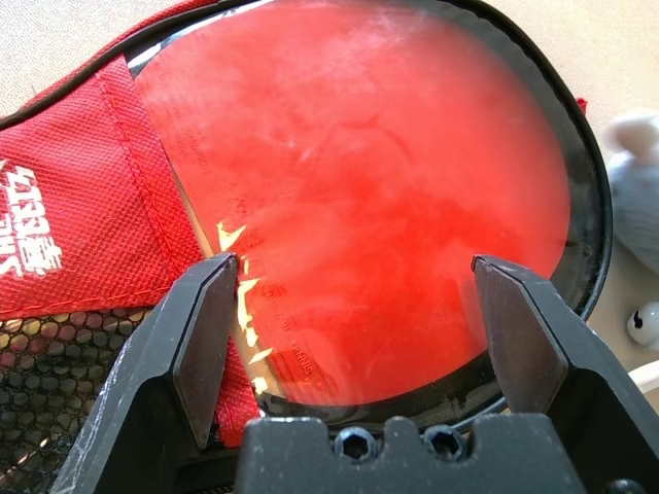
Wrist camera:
Question: Compute the depth of the ping-pong paddle at (360, 195) in camera coordinates. Tell me briefly.
Answer: It's about 13.8 cm away.

Question: what is distance of pixel (56, 263) to the camera
Tell me briefly.
Answer: Maybe 10.4 cm.

Question: How far is pixel (387, 147) from me, looking through this camera? Tell me briefly.
Answer: Roughly 14.5 cm.

Question: is pixel (397, 111) further away than 20 cm from cam
Answer: Nope.

